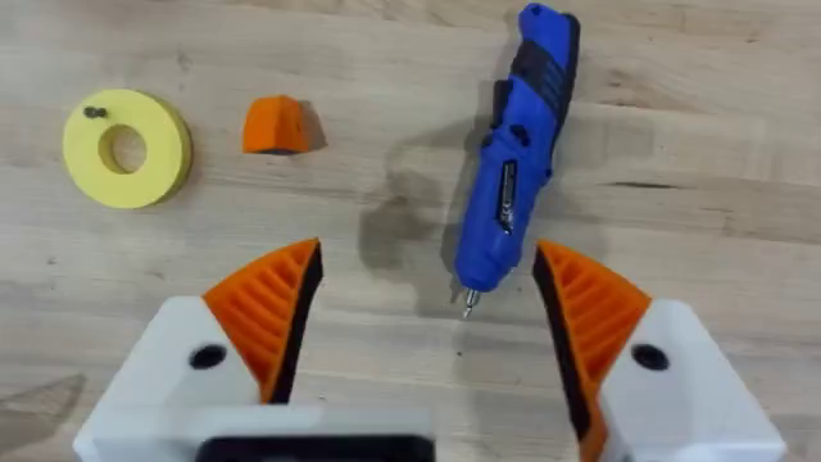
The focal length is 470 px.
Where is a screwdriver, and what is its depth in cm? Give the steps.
Location: (531, 96)
Endpoints: (480, 155), (551, 173)
Size in pixels = √((551 - 480)² + (173 - 155)²) = 73 px
True size ≈ 5.3 cm
Distance from the camera = focal length × true size / size in pixels = 470 × 5.3 / 73 = 34.1 cm
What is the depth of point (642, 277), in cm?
37.4
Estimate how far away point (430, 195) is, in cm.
36.7
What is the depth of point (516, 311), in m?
0.38
